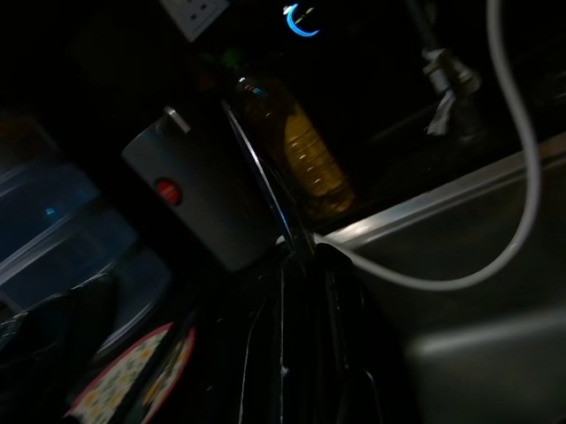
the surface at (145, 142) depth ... 45.4 cm
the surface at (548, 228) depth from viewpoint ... 35.2 cm
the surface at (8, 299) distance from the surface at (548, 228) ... 72.4 cm
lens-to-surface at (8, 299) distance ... 54.5 cm
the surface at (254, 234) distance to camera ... 49.2 cm
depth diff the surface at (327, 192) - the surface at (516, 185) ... 12.8 cm
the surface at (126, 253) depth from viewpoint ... 60.8 cm
